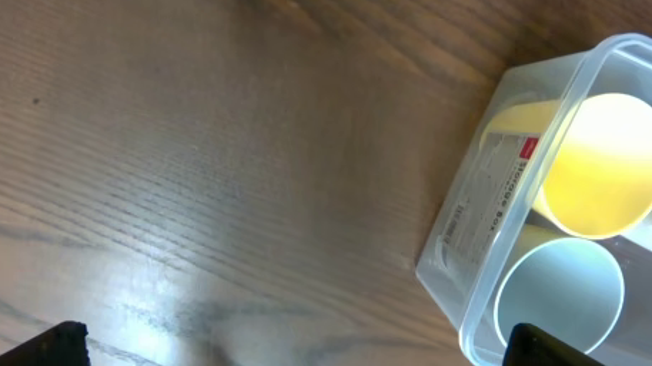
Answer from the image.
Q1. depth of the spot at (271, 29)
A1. About 292 millimetres.

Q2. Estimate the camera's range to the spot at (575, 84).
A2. Close to 235 millimetres.

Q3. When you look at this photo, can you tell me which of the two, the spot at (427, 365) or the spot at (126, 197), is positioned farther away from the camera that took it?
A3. I'd go with the spot at (427, 365).

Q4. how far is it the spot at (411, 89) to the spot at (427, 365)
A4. The distance is about 208 millimetres.

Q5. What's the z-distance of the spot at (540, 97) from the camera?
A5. Depth: 269 millimetres.

